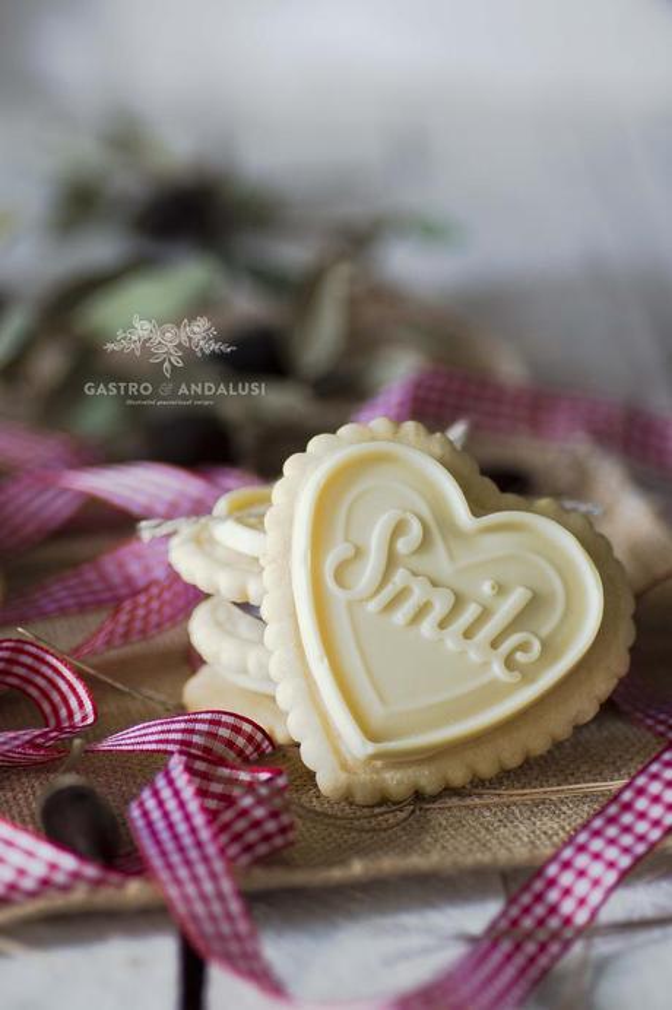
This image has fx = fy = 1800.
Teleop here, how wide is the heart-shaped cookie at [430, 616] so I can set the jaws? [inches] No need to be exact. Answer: Around 3 in.
